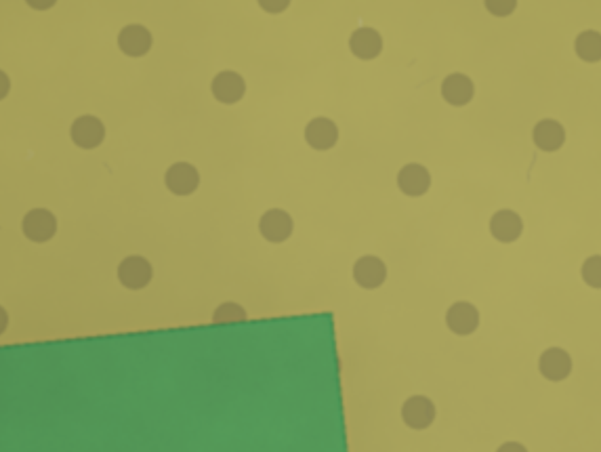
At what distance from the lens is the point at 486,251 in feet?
1.214

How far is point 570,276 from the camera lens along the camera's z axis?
0.371 meters

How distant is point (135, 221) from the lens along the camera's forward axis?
360 mm

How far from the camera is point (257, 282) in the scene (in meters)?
0.361

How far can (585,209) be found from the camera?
0.375m

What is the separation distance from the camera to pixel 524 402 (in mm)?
364

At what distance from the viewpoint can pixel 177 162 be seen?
0.364 metres
